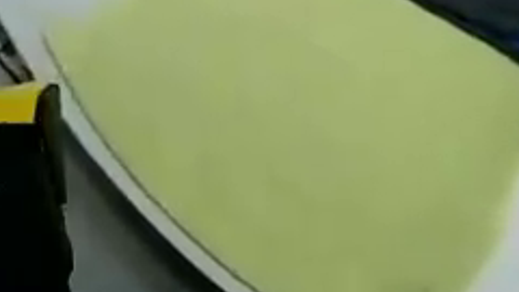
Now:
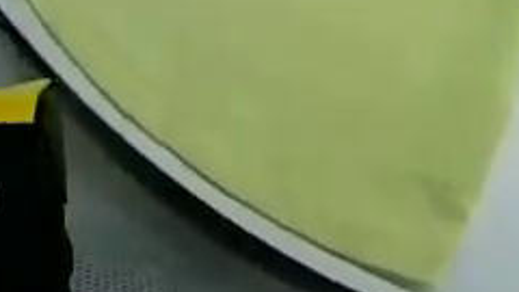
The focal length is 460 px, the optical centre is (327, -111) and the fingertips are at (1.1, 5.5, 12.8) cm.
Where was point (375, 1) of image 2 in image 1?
[392, 123]
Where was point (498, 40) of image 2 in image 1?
[500, 172]
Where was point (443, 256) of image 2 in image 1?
out of view
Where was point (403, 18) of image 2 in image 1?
[416, 143]
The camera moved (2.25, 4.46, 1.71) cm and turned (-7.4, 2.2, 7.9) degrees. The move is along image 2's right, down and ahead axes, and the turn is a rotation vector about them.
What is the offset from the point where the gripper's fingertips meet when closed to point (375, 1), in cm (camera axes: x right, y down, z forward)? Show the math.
In image 1: (392, 123)
Lens distortion: too large to triangulate
Depth ≈ 28.4 cm
Right of the camera = (x - centre x) · depth / focal length = (375 - 327) · 28.4 / 460 = 3.0 cm
Down from the camera = (y - centre y) · depth / focal length = (1 - (-111)) · 28.4 / 460 = 6.9 cm
From the fingertips = (right, down, depth) - fingertips = (3.0, 6.9, 28.4) - (1.1, 5.5, 12.8) = (1.9, 1.4, 15.6) cm
Would the fingertips close on that exact spot? no
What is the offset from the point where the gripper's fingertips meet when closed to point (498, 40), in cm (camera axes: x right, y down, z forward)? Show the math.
In image 1: (500, 172)
Lens distortion: too large to triangulate
Depth ≈ 24.8 cm
Right of the camera ≈ 10.1 cm
Down from the camera ≈ 8.9 cm
From the fingertips = (right, down, depth) - fingertips = (10.1, 8.9, 24.8) - (1.1, 5.5, 12.8) = (9.0, 3.4, 12.0) cm
Would the fingertips close on that exact spot? no
